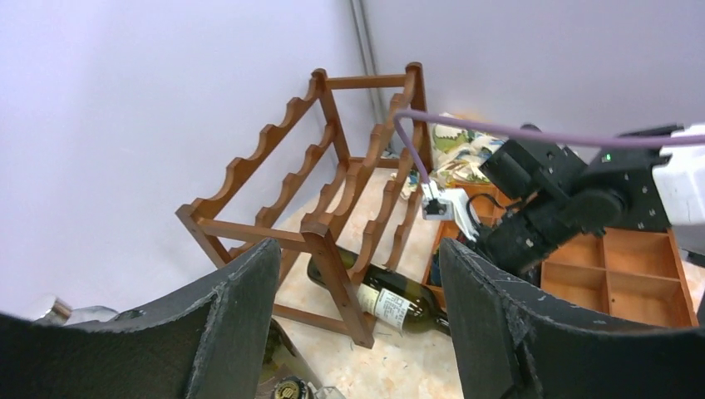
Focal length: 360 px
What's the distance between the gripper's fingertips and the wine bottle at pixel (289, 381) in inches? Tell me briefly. Measured at the fingertips, my distance to the wine bottle at pixel (289, 381) is 6.6 in.
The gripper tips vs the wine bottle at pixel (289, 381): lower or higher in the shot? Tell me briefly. The gripper tips are higher in the shot.
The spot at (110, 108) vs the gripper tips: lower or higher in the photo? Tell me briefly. In the photo, the spot at (110, 108) appears higher than the gripper tips.
